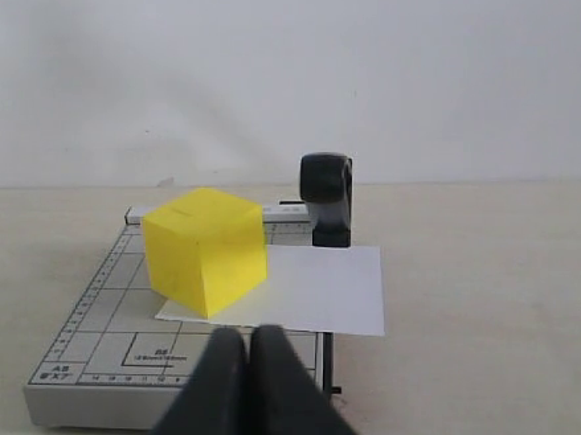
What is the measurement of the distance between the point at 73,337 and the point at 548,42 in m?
0.487

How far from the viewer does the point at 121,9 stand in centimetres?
63.1

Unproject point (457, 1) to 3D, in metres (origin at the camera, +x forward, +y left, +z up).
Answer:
(0.603, -0.151, 0.197)

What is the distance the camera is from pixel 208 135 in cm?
68.7

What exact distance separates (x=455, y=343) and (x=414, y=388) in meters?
0.055

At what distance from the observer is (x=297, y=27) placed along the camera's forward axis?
2.051 ft

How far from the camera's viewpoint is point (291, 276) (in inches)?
18.45

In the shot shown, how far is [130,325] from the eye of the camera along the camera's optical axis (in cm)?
42.8

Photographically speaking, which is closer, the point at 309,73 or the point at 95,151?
the point at 309,73

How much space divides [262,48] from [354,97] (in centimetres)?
10.3

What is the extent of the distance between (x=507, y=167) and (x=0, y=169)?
1.812 feet

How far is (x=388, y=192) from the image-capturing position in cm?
67.5

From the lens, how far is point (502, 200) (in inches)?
25.33

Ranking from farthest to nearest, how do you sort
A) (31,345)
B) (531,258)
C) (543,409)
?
(531,258) → (31,345) → (543,409)

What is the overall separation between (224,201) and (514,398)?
22.0 cm

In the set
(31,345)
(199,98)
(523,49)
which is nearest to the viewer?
(31,345)

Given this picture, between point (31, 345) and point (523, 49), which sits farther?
point (523, 49)

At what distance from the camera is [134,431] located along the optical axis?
1.294 feet

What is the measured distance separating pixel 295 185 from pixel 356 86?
0.124 metres

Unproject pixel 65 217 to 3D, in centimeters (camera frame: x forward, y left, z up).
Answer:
(66.1, 23.2, 0.0)

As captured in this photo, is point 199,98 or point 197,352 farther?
point 199,98

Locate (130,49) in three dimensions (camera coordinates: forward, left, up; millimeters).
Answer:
(649, 162, 170)

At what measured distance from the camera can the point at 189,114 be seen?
26.67 inches
